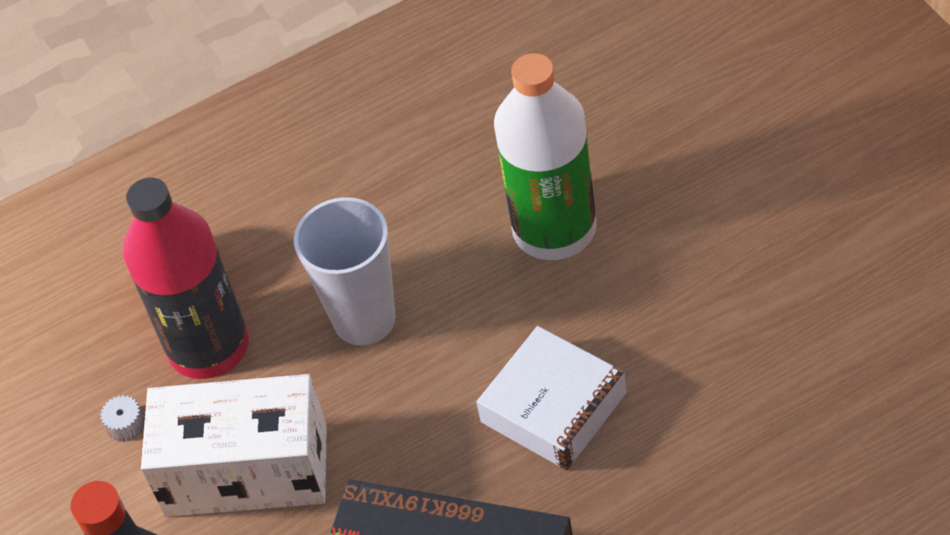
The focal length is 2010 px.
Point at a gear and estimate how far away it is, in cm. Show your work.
Location: (122, 418)
Edge pixels: (113, 398), (132, 438)
Apparent span = √((132 − 113)² + (438 − 398)²) = 44 px
Actual span ≈ 3.4 cm
Distance from the camera = focal length × actual span / apparent span = 2010 × 3.4 / 44 = 155.3 cm
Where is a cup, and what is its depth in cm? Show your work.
Location: (343, 247)
Edge pixels: (315, 289), (389, 252)
Apparent span = √((389 − 315)² + (289 − 252)²) = 83 px
Actual span ≈ 6.3 cm
Distance from the camera = focal length × actual span / apparent span = 2010 × 6.3 / 83 = 152.6 cm
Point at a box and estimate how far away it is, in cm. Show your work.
Location: (235, 446)
Edge pixels: (143, 453), (326, 438)
Apparent span = √((326 − 143)² + (453 − 438)²) = 184 px
Actual span ≈ 13.6 cm
Distance from the camera = focal length × actual span / apparent span = 2010 × 13.6 / 184 = 148.6 cm
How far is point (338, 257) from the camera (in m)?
1.544
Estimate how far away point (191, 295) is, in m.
1.471
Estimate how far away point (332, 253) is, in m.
1.538
